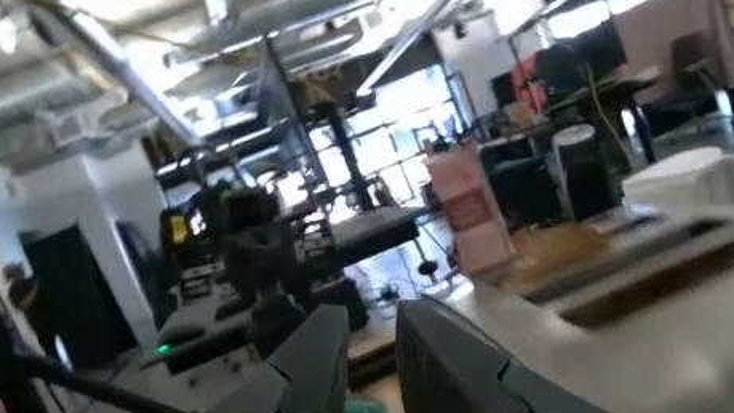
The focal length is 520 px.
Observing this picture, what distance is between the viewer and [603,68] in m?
4.477

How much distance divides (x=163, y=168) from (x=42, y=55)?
1.527 meters

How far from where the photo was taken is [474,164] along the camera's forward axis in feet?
1.904

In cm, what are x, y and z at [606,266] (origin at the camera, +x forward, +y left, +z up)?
(35.0, -15.7, -4.0)

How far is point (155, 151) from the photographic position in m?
5.345

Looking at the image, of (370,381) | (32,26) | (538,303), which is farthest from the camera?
(32,26)

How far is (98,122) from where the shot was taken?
5.113 metres

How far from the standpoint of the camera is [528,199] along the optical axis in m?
4.782

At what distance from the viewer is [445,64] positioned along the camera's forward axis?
212.55 inches

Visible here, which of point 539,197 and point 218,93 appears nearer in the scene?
point 539,197

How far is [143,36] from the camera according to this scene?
4.442 m

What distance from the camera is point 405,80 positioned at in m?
5.414

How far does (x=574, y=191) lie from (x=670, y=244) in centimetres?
135.5

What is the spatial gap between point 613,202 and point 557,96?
3.410 m

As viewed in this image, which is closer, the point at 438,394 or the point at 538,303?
the point at 438,394

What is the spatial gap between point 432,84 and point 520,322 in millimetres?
5289

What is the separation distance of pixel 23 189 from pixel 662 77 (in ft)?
20.013

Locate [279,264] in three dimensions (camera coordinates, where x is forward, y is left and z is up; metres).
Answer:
(0.542, 0.094, -0.062)

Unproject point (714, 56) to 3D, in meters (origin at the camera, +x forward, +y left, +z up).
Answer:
(4.699, -2.971, 1.280)

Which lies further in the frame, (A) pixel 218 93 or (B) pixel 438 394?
(A) pixel 218 93

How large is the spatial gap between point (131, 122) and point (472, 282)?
5.562 meters

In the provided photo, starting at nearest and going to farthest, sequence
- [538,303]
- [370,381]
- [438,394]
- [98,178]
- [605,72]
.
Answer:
[438,394], [538,303], [370,381], [605,72], [98,178]

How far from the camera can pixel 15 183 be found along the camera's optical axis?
4.861 metres
